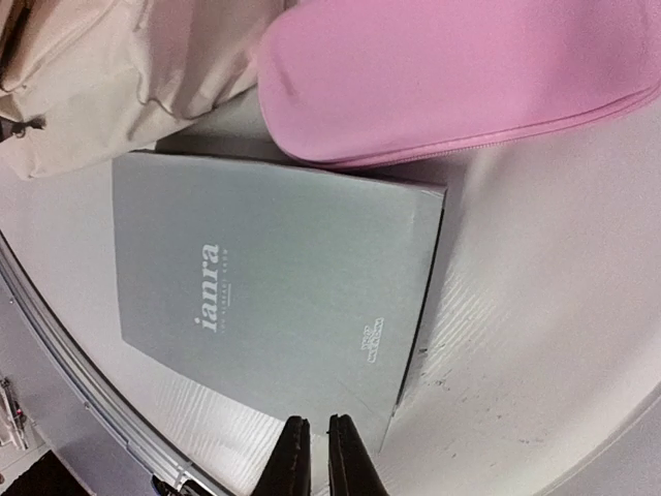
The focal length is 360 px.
> depth of the spot at (604,143)
Answer in cm. Just the number.
14.3
> Farther one, the spot at (563,217) or the spot at (394,29)?
spot at (563,217)
> So how far away from us is the spot at (96,211) in this picture (cm)? Just the number.
30.3
> Find out if the spot at (300,193) is farther than 9 cm from the camera
(yes/no)
yes
